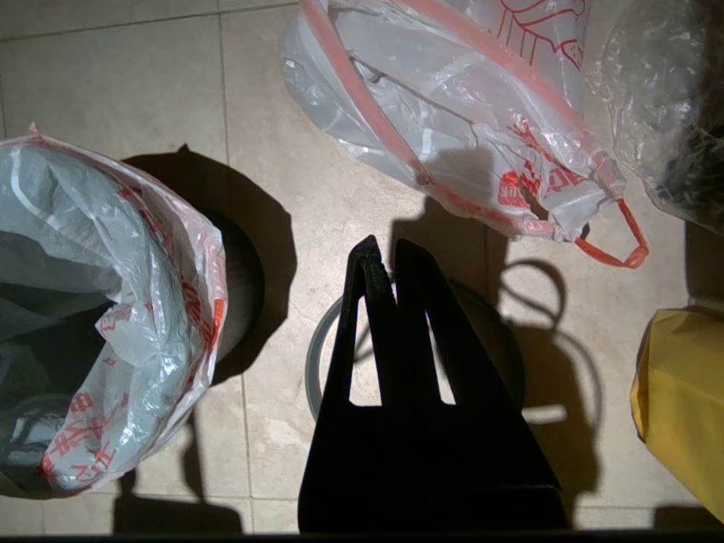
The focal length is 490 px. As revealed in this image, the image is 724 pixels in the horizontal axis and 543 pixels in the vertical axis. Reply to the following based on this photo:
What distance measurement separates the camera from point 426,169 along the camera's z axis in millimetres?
409

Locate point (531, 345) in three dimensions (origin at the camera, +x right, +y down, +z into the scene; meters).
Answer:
(0.195, 0.085, 0.561)

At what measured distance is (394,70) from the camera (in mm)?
392

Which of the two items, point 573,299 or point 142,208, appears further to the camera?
point 573,299

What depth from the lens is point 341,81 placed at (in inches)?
15.71

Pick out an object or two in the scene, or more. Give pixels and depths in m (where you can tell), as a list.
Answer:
- hoop [316,355]
- bin [240,291]: 0.550 m

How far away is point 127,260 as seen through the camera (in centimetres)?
30.9

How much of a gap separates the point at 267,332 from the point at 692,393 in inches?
17.60

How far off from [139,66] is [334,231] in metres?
0.31

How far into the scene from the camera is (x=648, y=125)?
454mm

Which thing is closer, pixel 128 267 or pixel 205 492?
pixel 128 267

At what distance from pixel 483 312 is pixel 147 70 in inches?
19.46

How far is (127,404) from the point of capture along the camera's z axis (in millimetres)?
334

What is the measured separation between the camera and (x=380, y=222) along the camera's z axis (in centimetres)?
57.3

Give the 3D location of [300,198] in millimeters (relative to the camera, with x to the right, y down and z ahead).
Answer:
(-74, -87, 581)

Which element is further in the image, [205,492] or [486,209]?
[205,492]

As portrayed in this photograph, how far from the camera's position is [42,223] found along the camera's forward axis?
0.37 meters

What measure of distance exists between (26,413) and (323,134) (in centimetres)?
40.1
